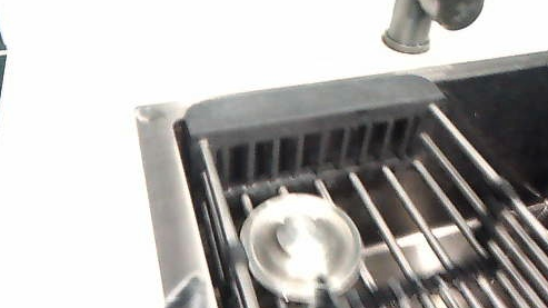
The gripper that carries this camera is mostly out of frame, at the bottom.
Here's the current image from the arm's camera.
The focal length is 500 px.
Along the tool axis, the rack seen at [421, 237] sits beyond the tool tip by 0.23 m.
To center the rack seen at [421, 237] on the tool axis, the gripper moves 0.10 m to the right and 0.21 m down.
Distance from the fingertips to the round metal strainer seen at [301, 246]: 0.26 m.
